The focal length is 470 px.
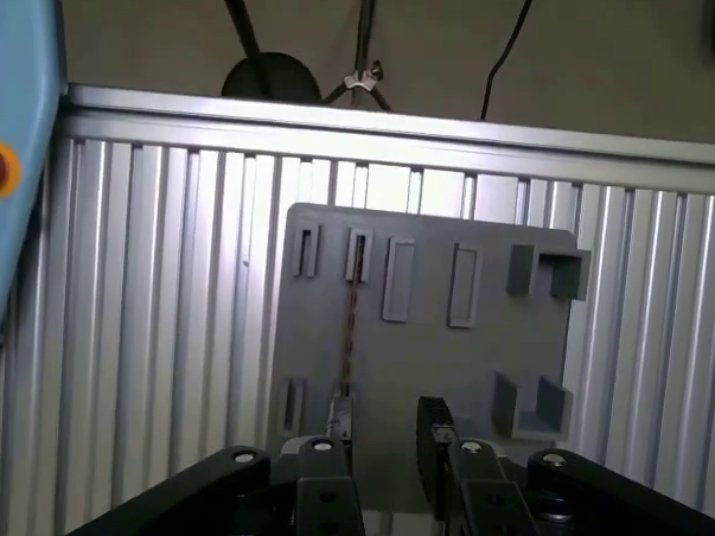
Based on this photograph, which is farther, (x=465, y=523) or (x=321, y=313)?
(x=321, y=313)

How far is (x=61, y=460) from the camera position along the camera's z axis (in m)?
0.332

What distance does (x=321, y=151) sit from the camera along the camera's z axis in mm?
331

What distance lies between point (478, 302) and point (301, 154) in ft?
0.535

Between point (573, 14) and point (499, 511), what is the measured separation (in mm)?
1341

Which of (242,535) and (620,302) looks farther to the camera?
(620,302)

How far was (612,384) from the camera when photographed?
1.147ft

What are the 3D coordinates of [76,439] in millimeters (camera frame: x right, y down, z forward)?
(-203, 124, 330)

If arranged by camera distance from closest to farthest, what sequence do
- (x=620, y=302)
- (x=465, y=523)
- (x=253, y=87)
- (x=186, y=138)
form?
1. (x=465, y=523)
2. (x=186, y=138)
3. (x=620, y=302)
4. (x=253, y=87)

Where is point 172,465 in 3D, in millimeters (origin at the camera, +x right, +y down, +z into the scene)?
(-134, 143, 334)

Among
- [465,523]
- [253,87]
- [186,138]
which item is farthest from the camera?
[253,87]

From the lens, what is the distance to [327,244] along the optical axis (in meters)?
0.325

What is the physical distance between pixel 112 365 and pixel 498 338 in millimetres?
277

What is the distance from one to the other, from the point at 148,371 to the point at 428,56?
1030 mm

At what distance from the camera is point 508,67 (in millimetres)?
1133

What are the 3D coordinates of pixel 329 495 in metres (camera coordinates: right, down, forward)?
(-0.006, 0.046, 0.093)

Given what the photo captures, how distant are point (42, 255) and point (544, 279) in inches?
14.08

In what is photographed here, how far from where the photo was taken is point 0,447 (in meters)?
0.328

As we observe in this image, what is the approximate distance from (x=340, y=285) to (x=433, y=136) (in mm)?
124

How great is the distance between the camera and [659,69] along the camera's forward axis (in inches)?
45.77

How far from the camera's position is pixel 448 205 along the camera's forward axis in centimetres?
33.7

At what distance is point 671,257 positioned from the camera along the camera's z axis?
1.144 ft

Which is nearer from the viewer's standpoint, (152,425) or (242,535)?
(242,535)
